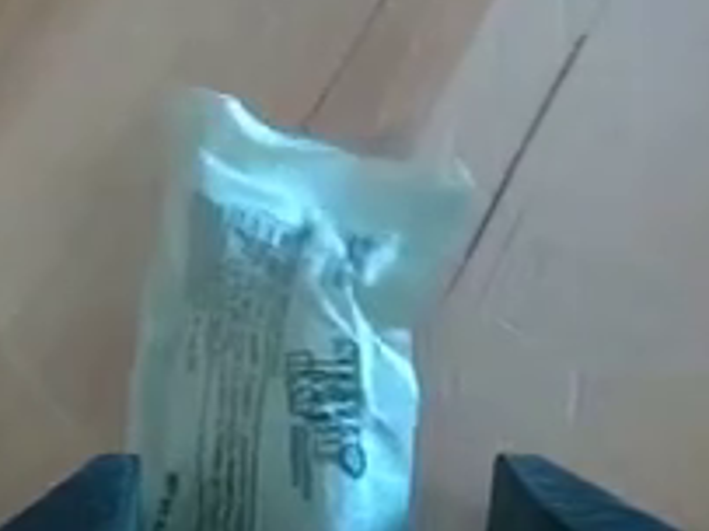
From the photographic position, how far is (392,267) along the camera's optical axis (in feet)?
0.379

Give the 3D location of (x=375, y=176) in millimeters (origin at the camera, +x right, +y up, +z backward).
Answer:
(2, 9, -124)

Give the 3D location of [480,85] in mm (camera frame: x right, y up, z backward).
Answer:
(14, 20, -132)

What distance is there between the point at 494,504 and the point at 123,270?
0.045m

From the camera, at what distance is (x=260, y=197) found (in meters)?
0.116

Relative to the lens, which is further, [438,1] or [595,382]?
[438,1]

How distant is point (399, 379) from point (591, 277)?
0.082 feet

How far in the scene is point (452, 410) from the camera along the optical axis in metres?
0.113

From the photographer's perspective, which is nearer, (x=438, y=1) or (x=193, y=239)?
(x=193, y=239)

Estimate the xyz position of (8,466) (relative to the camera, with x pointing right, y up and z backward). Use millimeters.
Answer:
(-34, -20, -108)

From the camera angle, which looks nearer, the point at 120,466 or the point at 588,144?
the point at 120,466

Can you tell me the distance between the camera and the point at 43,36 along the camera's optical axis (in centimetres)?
13.3

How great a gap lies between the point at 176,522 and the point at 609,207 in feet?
0.187

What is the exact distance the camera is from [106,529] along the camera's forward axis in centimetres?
8.5

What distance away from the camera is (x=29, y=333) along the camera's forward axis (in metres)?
0.115

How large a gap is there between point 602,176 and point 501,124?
0.012 meters

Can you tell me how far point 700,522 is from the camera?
109 mm

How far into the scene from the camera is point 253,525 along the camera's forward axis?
100mm

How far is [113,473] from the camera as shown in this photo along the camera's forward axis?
0.319 feet

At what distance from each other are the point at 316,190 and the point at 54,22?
4.1cm

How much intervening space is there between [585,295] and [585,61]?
3.0 cm
